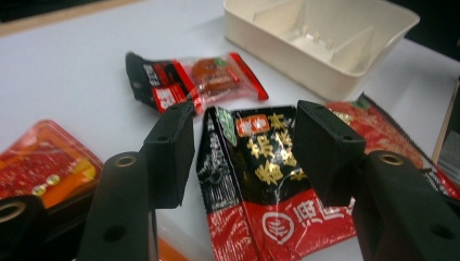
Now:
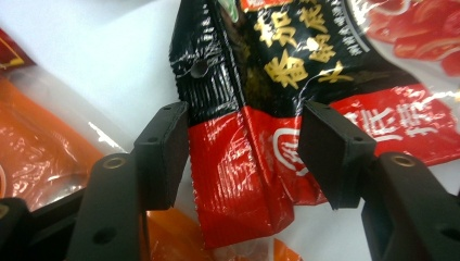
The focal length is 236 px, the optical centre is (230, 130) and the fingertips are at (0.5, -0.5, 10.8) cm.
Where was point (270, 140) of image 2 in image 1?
[260, 221]
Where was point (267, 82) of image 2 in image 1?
[257, 181]
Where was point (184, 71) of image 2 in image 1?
[205, 177]
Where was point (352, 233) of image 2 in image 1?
out of view
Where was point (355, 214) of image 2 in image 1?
out of view
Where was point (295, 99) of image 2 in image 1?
[276, 192]
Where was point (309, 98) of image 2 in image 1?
[284, 191]
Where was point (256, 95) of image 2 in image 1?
[249, 191]
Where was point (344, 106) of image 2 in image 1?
[306, 196]
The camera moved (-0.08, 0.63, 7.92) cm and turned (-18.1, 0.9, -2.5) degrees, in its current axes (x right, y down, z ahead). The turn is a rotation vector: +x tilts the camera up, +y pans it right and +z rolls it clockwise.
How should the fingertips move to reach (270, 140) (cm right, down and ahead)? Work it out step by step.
In image 1: (260, 221)
Lens distortion: small
With the camera's turn undone = (260, 221) rotated by (18.1, -0.9, 2.5) degrees = (252, 143)
Shift in x = 252 - 270 = -18 px
Pixels from centre = 252 - 230 = 22 px
Depth = (focal length * move right - pixels from centre * move ahead) / shift = (236 * (-0.08) - 22 * 7.92) / (-18) = (-18.88 - 174.24) / (-18) = -193.12 / (-18) = 10.7 cm
Right of the camera = (x - centre x) * depth / focal length = (270 - 230) * 10.7 / 236 = 1.8 cm
Down from the camera = (y - centre y) * depth / focal length = (140 - 130) * 10.7 / 236 = 0.5 cm
From the fingertips = (right, down, depth) - fingertips = (1.8, 0.5, 10.7) - (0.5, -0.5, 10.8) = (1.3, 1.0, -0.1) cm
If I closed now, would that point be between the fingertips? yes
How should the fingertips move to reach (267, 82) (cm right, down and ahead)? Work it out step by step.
In image 1: (257, 181)
Lens distortion: small
With the camera's turn undone = (257, 181) rotated by (18.1, -0.9, 2.5) degrees = (252, 107)
Shift in y = 107 - 82 = 25 px
Pixels from centre = 107 - 130 = -23 px
Depth = (focal length * move down - pixels from centre * move ahead) / shift = (236 * 0.63 - (-23) * 7.92) / 25 = (148.68 - (-182.16)) / 25 = 330.84 / 25 = 13.2 cm
Right of the camera = (x - centre x) * depth / focal length = (267 - 230) * 13.2 / 236 = 2.1 cm
Down from the camera = (y - centre y) * depth / focal length = (82 - 130) * 13.2 / 236 = -2.7 cm
From the fingertips = (right, down, depth) - fingertips = (2.1, -2.7, 13.2) - (0.5, -0.5, 10.8) = (1.6, -2.2, 2.4) cm
If I closed now, would that point be between the fingertips? no
